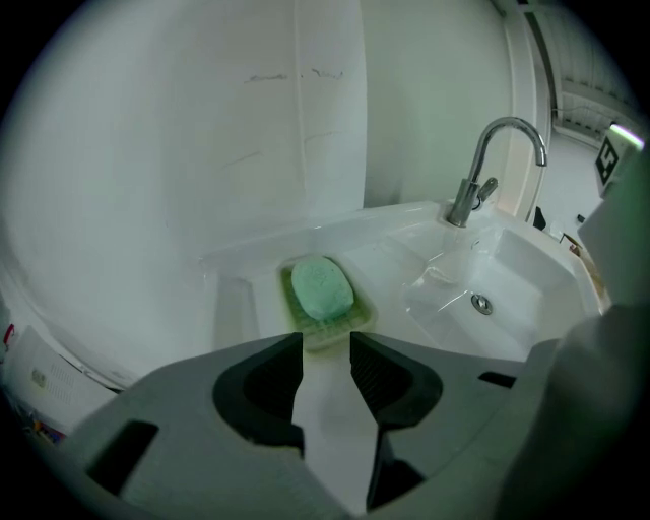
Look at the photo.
**what is distance of the surface at (x=220, y=139) to the camera
I need it in mm. Answer in JSON.**
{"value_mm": 121}

**The surface at (x=291, y=345) — depth in mm? Answer in JSON.**
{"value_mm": 80}

**Checking: how far is the surface at (x=462, y=278) from my camera right now in mm? Answer in JSON.**
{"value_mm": 189}

**What's the depth to the surface at (x=447, y=343) in mm? Answer in JSON.**
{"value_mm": 125}

**camera to the surface at (x=371, y=228) longer than camera to the surface at (x=434, y=210)? Answer in JSON.**
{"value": false}

**Is the surface at (x=406, y=290) nearer than 70 mm to the camera or not? Answer in JSON.**
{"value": false}

**Q: distance between the surface at (x=462, y=278) and the surface at (x=406, y=290) in mm? Answer in JSON.**
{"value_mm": 110}

